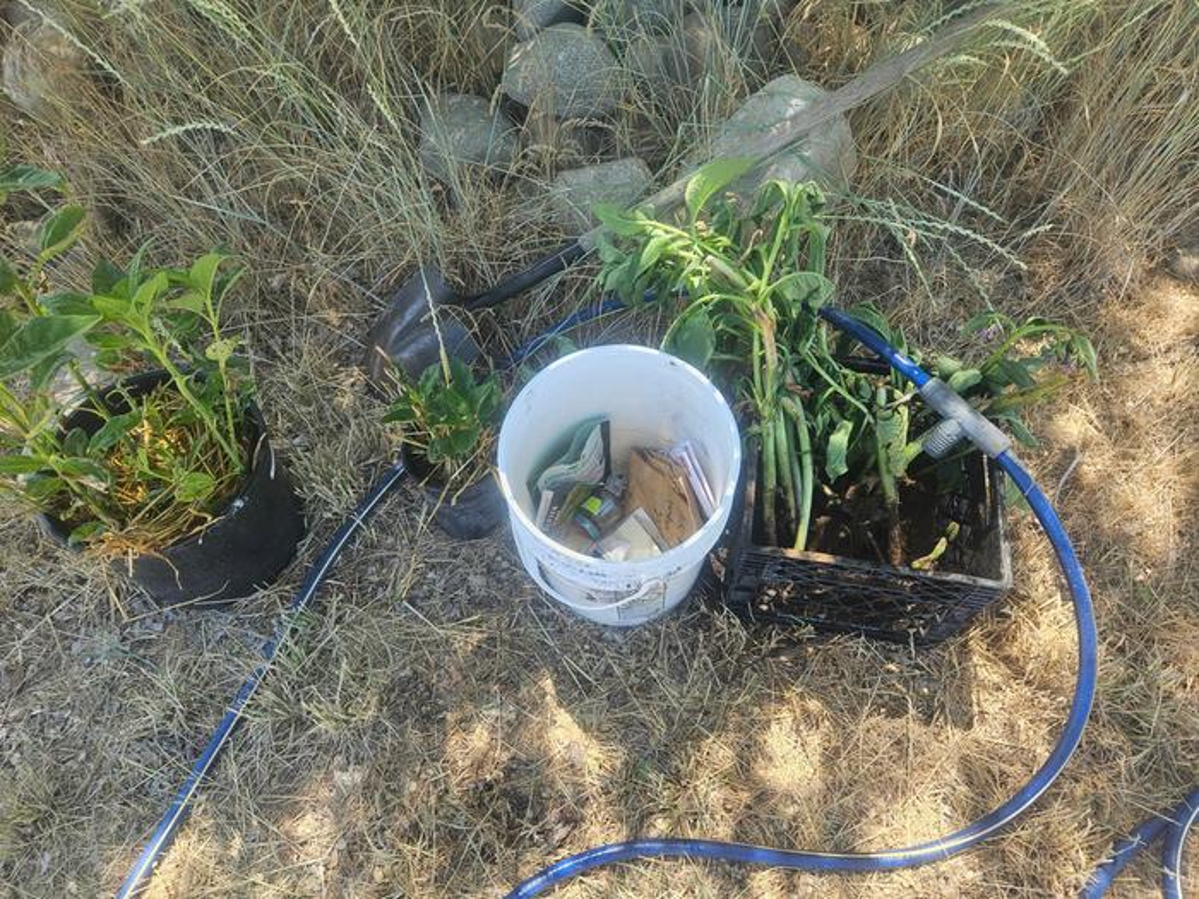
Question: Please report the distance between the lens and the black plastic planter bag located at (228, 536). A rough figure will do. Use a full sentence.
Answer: The photo places the black plastic planter bag located at (228, 536) at a depth of 1.4 m.

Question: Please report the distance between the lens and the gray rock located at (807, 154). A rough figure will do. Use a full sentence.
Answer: The photo places the gray rock located at (807, 154) at a depth of 1.6 m.

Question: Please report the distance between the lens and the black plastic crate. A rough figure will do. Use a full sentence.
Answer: The photo places the black plastic crate at a depth of 1.3 m.

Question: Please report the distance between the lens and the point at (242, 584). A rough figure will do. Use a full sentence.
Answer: The photo places the point at (242, 584) at a depth of 1.5 m.

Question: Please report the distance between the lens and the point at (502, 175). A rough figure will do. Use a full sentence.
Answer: The photo places the point at (502, 175) at a depth of 1.7 m.

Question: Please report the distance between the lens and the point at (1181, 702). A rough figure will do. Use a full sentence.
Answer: The photo places the point at (1181, 702) at a depth of 1.4 m.

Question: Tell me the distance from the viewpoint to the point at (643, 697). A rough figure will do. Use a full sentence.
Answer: From the lens, the point at (643, 697) is about 1.4 m away.

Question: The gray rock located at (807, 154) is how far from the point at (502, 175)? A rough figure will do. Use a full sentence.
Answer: The 3D distance between the point at (502, 175) and the gray rock located at (807, 154) comes to 0.5 m.

